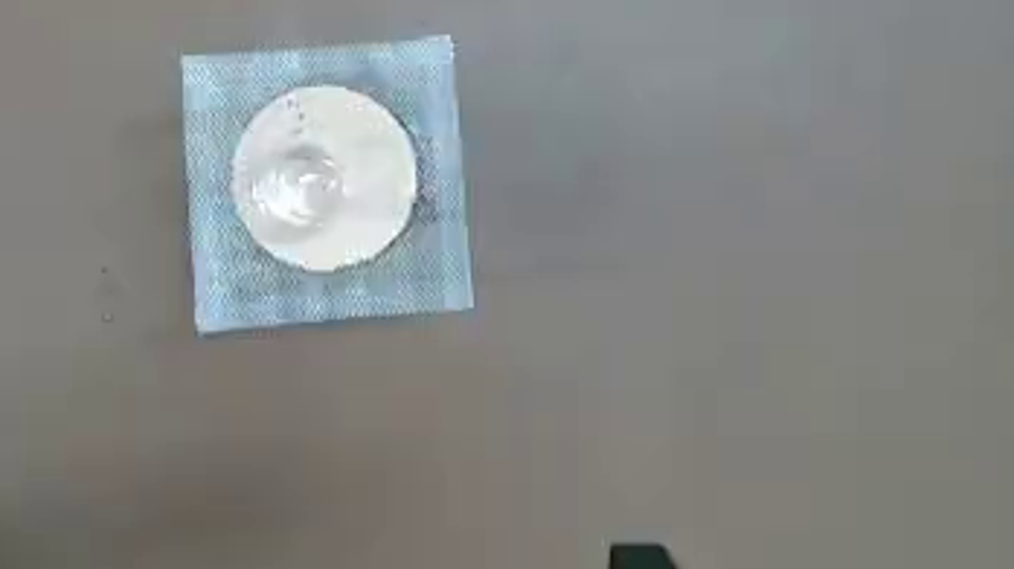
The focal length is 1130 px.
| sensor-to-round tan disc at <323, 169> distance | 505mm. |
| the round tan disc at <323, 169> width (real) | 82mm. |
